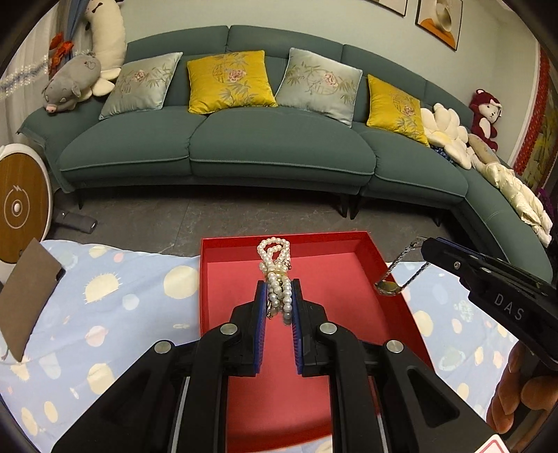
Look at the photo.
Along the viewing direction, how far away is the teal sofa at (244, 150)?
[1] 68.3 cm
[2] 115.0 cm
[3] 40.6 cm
1
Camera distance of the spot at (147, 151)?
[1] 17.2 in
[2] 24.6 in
2
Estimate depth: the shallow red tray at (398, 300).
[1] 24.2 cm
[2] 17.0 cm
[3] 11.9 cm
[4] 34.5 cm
1
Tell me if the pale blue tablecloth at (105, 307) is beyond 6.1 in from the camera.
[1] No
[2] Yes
2
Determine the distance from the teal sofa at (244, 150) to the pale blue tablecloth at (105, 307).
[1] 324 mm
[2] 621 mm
2
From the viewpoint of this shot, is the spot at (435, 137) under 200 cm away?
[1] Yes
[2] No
1
